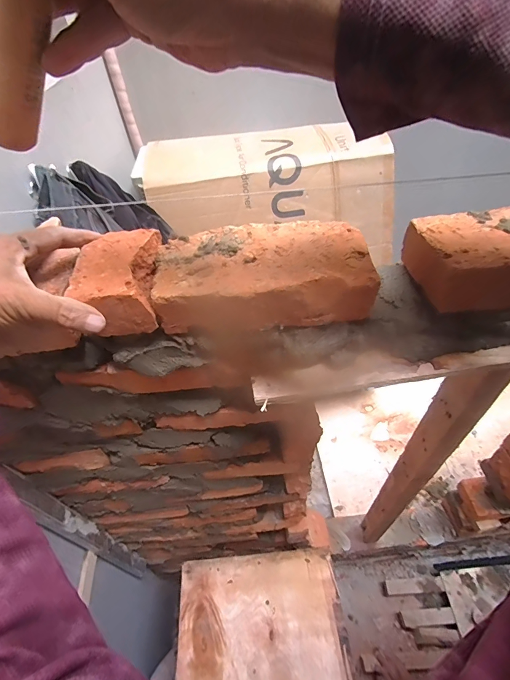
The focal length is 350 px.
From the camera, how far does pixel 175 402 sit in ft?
1.323

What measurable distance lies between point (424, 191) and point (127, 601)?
4.286ft

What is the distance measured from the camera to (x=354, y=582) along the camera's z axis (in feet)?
3.866

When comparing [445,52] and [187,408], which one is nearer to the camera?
[445,52]

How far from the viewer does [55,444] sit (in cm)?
43.7

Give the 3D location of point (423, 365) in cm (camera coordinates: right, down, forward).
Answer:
(16.4, 2.4, 33.4)

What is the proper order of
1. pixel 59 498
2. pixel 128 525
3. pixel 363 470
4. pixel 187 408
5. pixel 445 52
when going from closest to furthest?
1. pixel 445 52
2. pixel 187 408
3. pixel 59 498
4. pixel 128 525
5. pixel 363 470

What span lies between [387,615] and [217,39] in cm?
147.6

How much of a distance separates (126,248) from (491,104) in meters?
0.283

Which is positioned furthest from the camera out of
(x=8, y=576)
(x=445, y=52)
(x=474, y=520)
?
(x=474, y=520)

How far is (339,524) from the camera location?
108.6cm

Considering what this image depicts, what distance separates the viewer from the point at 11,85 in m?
0.193

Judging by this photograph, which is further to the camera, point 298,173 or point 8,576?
point 298,173

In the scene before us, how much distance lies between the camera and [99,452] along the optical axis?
46.9 cm

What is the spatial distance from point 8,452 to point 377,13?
1.782 ft

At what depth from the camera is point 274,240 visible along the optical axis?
32.8 centimetres

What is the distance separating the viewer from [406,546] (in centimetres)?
106.3

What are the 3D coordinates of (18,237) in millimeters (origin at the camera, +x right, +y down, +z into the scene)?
(-188, -82, 275)

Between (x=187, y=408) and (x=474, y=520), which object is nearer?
(x=187, y=408)

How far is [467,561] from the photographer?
120.1 centimetres

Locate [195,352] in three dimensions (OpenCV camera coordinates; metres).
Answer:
(-0.058, 0.012, 0.341)

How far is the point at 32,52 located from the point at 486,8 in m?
0.229

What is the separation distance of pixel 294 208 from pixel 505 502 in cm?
95.2
